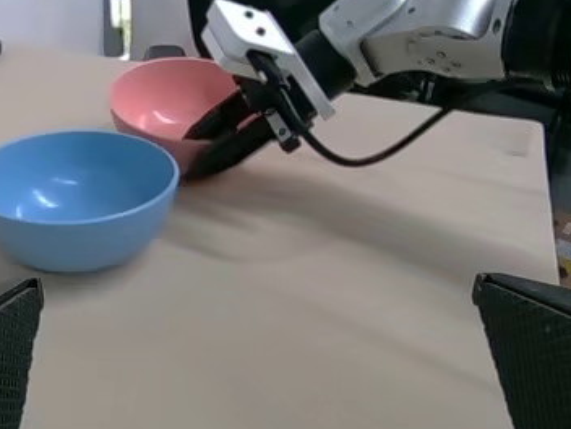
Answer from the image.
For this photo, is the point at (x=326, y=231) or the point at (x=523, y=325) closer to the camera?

Should be the point at (x=523, y=325).

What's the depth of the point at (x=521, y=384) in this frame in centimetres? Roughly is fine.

It's about 9 cm away.

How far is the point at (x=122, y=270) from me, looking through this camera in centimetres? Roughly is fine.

It's about 40 cm away.

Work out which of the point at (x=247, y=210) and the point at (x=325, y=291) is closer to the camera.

I'd say the point at (x=325, y=291).

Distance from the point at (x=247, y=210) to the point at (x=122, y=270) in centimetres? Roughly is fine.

That's roughly 12 cm.

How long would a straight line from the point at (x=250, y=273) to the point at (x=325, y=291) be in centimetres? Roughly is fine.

~5 cm

